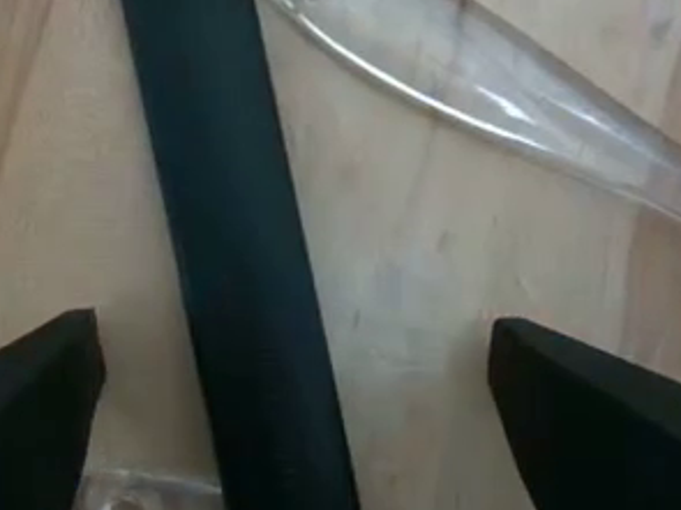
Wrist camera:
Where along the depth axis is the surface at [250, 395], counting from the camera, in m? Approximately 0.121 m
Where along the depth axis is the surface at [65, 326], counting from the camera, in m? Approximately 0.096 m
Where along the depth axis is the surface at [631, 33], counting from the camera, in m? Approximately 0.142 m
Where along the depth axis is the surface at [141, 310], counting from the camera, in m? Approximately 0.124 m
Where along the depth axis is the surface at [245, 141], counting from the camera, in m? Approximately 0.124 m
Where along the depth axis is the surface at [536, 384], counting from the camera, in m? Approximately 0.099 m
